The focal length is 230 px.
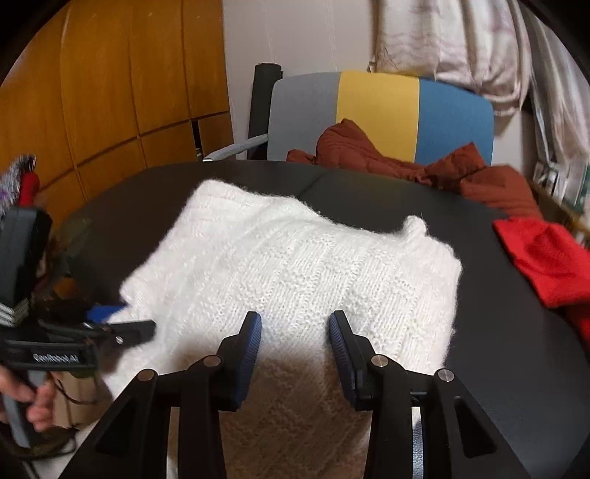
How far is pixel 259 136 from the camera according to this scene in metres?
1.062

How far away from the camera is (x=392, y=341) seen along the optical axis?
10.2 cm

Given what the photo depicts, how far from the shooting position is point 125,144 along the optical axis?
0.777 meters

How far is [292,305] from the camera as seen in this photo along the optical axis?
0.122m

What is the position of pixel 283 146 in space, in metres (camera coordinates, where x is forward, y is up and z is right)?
(1.066, 0.555, -0.050)

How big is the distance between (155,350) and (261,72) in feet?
4.652

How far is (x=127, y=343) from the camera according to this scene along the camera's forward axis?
0.126 meters

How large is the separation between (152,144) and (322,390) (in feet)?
4.238

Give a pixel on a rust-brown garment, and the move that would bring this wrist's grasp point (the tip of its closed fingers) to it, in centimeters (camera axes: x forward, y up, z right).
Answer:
(349, 147), offset (58.4, 41.4, 19.5)

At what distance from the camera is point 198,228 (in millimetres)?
192

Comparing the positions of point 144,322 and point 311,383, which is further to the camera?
point 144,322

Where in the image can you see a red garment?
(549, 258)

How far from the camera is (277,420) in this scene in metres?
0.086

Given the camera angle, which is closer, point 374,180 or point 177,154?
point 374,180

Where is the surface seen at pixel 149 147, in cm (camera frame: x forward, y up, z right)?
(90.7, 56.3, -75.4)

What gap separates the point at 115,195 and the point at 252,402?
795mm

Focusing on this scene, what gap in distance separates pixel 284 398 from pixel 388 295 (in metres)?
0.078

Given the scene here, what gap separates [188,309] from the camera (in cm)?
13.5

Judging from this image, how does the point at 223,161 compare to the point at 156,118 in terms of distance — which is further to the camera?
the point at 156,118
